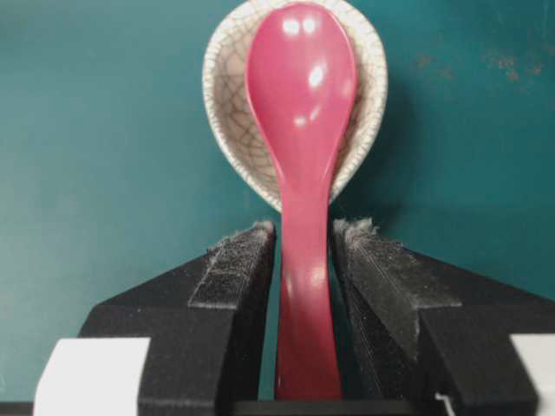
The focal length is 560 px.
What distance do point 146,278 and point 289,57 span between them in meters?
0.091

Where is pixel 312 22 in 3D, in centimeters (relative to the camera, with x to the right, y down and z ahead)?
(1.4, -6.8, 19.7)

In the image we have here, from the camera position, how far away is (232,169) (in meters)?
0.207

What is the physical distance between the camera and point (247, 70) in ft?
0.645

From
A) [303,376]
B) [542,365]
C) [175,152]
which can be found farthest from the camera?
[175,152]

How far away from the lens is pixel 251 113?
0.637 ft

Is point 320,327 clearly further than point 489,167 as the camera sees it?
No

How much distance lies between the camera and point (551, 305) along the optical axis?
0.091 m

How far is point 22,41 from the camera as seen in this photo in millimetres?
237

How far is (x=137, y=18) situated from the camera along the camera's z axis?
0.241 meters

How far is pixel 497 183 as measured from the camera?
7.97 inches

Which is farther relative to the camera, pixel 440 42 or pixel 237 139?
pixel 440 42

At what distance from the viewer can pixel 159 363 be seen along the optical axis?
0.079 metres

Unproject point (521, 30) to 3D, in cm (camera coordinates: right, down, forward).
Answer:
(10.3, -7.7, 23.3)

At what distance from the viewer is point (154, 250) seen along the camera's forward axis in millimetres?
194

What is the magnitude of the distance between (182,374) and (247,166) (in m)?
0.113

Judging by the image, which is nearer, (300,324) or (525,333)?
(525,333)

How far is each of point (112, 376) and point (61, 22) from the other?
0.680 ft

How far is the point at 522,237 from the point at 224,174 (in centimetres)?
10.7

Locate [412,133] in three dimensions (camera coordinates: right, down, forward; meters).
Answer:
(0.052, -0.032, 0.212)

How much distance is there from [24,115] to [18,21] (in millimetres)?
51

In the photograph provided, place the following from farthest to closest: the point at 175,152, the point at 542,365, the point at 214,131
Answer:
the point at 175,152 > the point at 214,131 > the point at 542,365

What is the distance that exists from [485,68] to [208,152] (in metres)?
0.115
